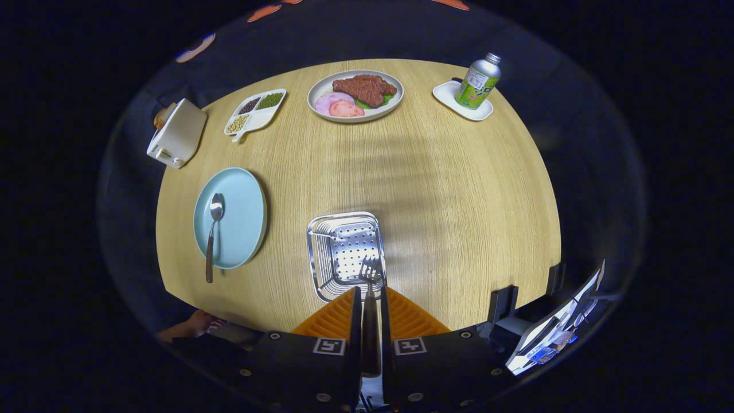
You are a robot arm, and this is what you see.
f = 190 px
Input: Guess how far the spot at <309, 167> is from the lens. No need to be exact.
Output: 0.30 m.
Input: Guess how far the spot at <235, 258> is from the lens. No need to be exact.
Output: 0.26 m.
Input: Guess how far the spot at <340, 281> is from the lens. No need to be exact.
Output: 0.26 m.
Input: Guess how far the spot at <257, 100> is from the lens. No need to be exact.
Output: 0.34 m.
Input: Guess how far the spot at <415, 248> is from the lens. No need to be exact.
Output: 0.27 m.
